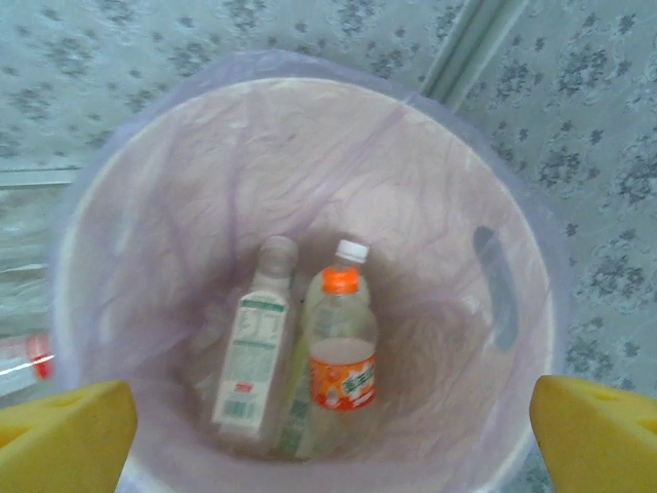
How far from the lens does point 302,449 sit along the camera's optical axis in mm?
367

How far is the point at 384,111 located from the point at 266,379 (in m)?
0.229

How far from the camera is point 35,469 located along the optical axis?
6.4cm

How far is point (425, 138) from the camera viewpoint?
28.8 cm

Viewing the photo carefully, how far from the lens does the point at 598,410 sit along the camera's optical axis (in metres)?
0.072

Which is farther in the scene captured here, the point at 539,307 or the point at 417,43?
the point at 417,43

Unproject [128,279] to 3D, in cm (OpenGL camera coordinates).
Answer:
(-12.0, -2.0, -23.8)

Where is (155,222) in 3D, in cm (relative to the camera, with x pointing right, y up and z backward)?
(-11.3, 1.6, -25.8)

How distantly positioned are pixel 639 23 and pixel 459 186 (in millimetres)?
192

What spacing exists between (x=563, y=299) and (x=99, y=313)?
25.1 centimetres

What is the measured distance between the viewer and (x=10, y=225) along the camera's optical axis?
0.478m

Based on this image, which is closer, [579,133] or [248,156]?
[248,156]

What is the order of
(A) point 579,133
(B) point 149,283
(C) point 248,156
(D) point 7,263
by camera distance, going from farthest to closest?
(D) point 7,263 → (A) point 579,133 → (C) point 248,156 → (B) point 149,283

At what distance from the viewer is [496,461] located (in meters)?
0.203

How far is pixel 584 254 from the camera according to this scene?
0.368 meters

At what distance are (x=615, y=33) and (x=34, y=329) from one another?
62.4 centimetres

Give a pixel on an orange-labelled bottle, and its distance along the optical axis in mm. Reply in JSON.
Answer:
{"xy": [341, 359], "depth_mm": 325}

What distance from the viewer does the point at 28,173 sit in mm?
513

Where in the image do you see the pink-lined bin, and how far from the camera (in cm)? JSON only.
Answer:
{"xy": [308, 113], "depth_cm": 28.2}
